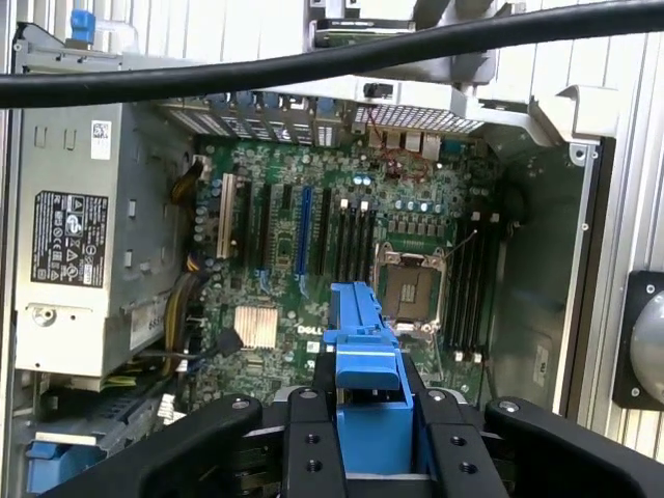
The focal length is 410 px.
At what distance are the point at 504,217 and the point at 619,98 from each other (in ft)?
0.54

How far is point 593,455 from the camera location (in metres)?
0.08

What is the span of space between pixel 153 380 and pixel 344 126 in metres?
0.29

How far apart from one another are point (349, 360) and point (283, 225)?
32.7 centimetres

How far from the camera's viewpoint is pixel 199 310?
0.43 metres

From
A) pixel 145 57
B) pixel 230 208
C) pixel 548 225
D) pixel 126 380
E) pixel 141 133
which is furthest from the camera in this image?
pixel 230 208

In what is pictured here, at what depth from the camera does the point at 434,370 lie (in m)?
0.45

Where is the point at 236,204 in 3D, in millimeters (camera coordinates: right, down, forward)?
(-100, -51, 428)

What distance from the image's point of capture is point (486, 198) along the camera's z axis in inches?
17.17

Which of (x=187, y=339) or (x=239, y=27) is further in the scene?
(x=239, y=27)

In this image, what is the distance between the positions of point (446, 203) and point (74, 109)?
1.124 feet

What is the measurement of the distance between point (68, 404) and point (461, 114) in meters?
0.40

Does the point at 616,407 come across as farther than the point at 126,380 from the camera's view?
Yes

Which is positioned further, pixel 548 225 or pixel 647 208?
pixel 647 208

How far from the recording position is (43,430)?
1.009 ft

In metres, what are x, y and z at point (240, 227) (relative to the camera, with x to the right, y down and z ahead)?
(-0.096, -0.027, 0.430)

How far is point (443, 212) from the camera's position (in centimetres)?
43.7

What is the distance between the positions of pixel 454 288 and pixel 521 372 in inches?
4.27

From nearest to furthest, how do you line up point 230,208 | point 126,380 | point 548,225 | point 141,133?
point 141,133, point 548,225, point 126,380, point 230,208

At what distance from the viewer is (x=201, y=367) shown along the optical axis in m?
0.44

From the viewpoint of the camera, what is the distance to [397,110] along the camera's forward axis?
0.30 m

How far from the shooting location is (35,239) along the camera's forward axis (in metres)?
0.28

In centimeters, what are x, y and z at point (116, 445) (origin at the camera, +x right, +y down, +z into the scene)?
(-16.9, 15.1, 31.7)
